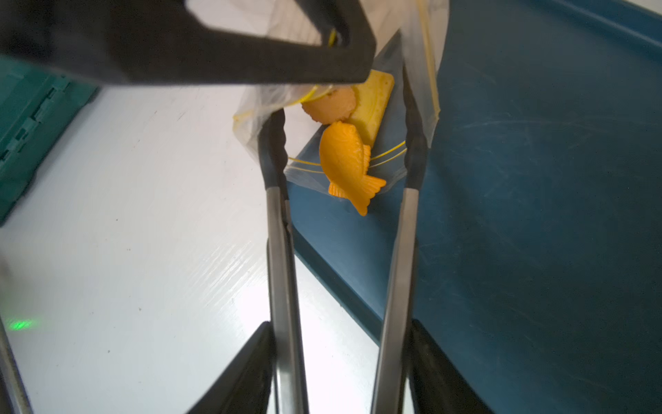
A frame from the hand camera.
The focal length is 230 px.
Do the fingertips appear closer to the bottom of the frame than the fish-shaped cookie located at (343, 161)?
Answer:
yes
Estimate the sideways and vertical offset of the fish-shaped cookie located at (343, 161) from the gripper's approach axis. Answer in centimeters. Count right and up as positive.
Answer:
0.5, 3.9
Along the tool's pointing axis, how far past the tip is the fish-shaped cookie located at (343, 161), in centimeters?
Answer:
9.5
